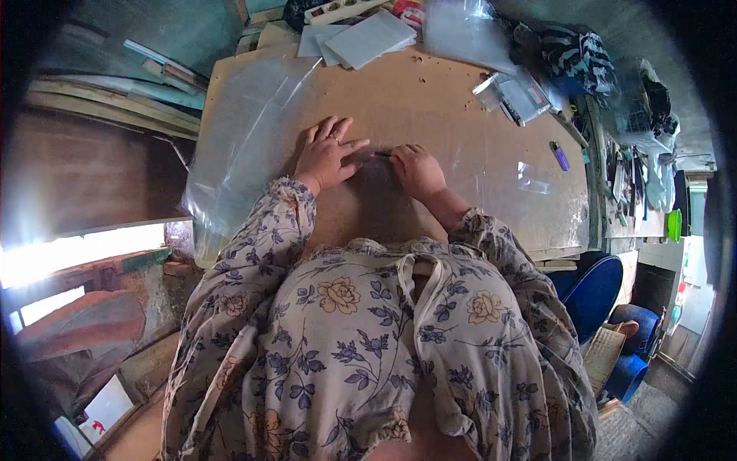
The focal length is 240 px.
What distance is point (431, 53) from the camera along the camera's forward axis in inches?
16.64

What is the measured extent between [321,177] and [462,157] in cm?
28.3

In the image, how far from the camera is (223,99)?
1.349ft

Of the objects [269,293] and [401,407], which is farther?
[269,293]

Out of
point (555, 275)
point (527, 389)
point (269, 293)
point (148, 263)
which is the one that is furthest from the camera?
point (148, 263)

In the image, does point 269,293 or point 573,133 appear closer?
point 269,293

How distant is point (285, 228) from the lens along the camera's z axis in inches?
12.44

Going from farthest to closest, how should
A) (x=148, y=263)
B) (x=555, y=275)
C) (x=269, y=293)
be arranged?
(x=148, y=263)
(x=555, y=275)
(x=269, y=293)

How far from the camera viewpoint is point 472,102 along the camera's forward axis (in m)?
0.430

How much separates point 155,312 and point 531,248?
2.043 m

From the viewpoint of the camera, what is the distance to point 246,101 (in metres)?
0.415

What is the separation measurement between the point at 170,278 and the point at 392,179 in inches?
69.17

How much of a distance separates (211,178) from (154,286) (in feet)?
4.744

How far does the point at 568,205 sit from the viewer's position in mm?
436

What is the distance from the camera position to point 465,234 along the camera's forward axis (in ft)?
1.060

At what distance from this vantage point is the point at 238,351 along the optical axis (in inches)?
5.75

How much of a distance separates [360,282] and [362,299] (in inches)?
0.65

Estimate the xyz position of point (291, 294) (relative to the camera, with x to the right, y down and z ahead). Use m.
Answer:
(-0.062, 0.058, 0.201)

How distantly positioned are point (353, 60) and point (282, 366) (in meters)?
0.537

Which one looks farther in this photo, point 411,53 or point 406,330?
point 411,53

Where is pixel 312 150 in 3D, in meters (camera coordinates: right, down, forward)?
(-0.086, -0.140, 0.398)

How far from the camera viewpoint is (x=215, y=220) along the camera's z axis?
16.37 inches

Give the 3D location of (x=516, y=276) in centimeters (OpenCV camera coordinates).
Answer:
(20.7, 6.2, 26.2)
